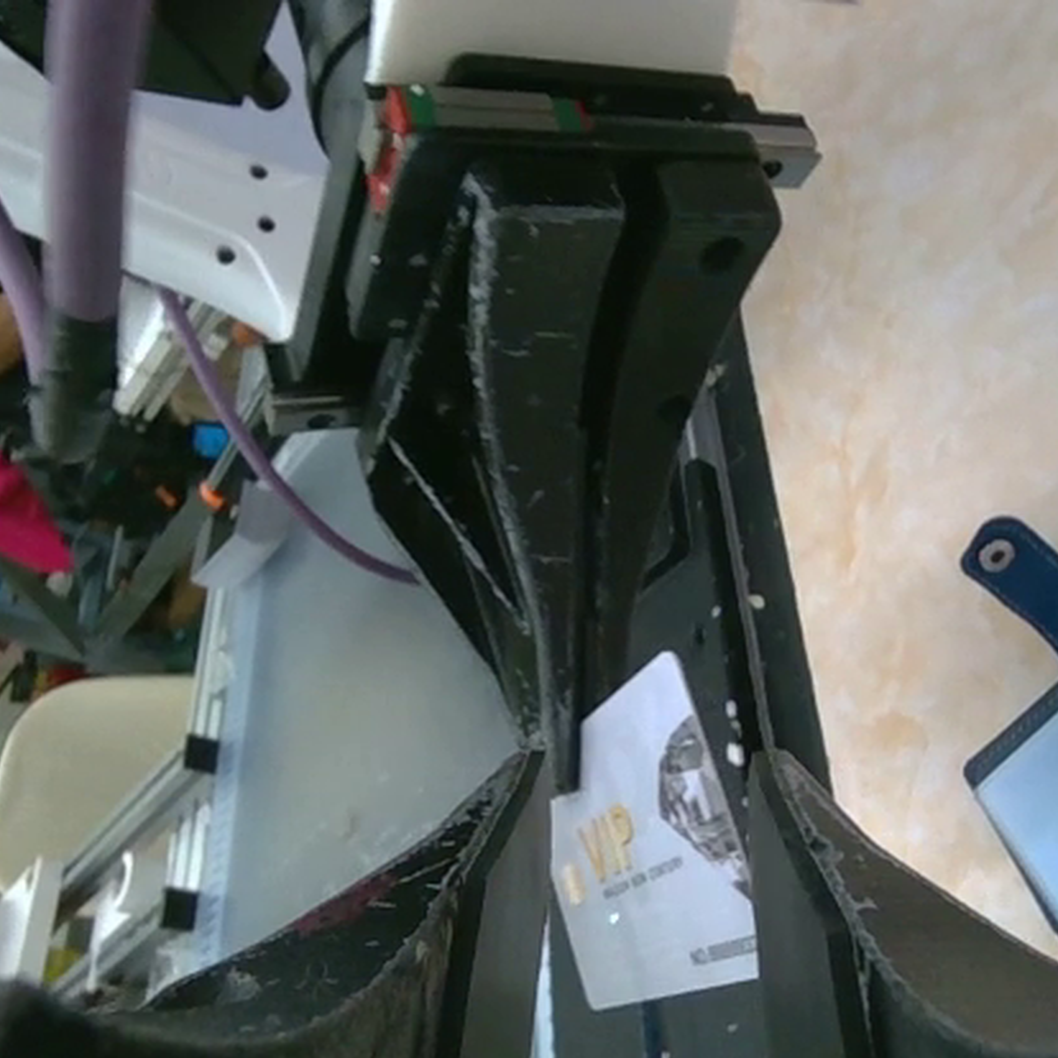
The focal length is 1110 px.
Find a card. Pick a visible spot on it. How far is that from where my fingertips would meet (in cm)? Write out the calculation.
Where the fingertips would meet: at (648, 773), depth ≈ 14.9 cm
Card: at (655, 885), depth ≈ 20.1 cm
Forward = object depth - fingertip depth = 20.1 - 14.9 = 5.2 cm
Right of the fingertips ≈ 0.0 cm
Down from the fingertips ≈ 2.8 cm
Distance = √(forward² + right² + down²) = √(5.2² + 0.0² + 2.8²) = 5.9 cm
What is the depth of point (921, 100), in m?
0.452
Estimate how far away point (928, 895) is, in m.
0.094
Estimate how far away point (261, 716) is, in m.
0.788
